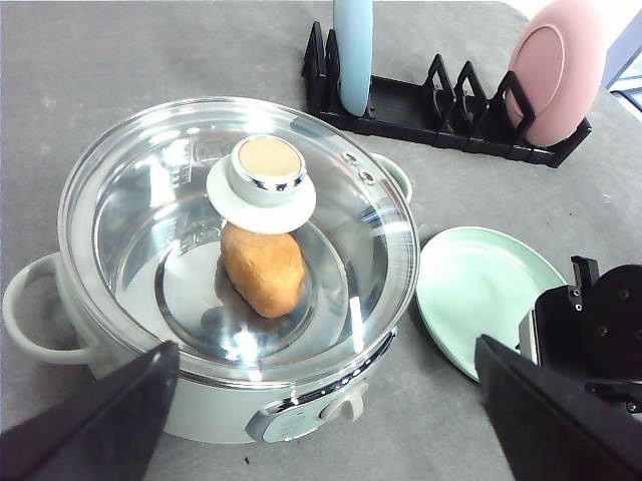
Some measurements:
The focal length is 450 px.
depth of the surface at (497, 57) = 89.2 cm
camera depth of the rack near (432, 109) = 68.1 cm
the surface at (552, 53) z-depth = 60.5 cm
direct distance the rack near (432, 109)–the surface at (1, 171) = 54.2 cm
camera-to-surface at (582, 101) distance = 58.2 cm
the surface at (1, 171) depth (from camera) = 44.7 cm
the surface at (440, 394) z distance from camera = 44.0 cm
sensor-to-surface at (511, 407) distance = 10.5 cm
